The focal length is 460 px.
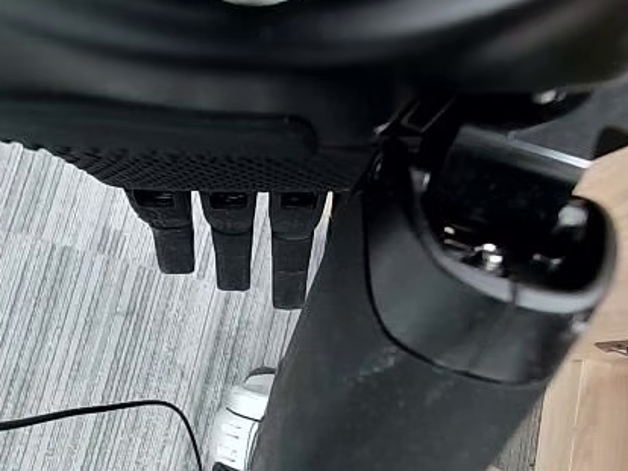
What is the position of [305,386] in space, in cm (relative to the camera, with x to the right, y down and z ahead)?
(-0.1, 2.3, 6.8)

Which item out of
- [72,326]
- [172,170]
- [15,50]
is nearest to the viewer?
[15,50]

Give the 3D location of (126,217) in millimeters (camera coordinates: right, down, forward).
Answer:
(-269, -26, 645)

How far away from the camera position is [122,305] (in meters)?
0.619

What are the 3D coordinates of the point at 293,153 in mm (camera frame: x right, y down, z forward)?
(-3, -11, 65)

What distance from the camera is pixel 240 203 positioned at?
138mm

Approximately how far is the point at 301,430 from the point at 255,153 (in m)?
0.043

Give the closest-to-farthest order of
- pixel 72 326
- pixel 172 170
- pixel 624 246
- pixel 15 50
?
pixel 15 50 < pixel 172 170 < pixel 624 246 < pixel 72 326

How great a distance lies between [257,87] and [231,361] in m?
0.622

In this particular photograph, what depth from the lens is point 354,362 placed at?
61 mm

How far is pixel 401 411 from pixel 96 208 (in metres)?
0.665

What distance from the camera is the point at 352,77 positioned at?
0.054 m

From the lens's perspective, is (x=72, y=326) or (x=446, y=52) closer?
(x=446, y=52)

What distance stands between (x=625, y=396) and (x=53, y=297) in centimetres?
80.4

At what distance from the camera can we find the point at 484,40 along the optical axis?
51 mm

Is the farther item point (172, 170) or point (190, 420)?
point (190, 420)

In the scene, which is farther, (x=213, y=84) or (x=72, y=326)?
(x=72, y=326)

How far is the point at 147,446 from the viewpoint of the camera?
23.18 inches

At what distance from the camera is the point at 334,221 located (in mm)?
70

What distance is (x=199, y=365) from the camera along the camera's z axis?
62.4 cm

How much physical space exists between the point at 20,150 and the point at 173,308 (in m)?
0.314

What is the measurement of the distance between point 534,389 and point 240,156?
5.1 centimetres

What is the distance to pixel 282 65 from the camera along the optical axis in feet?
0.170
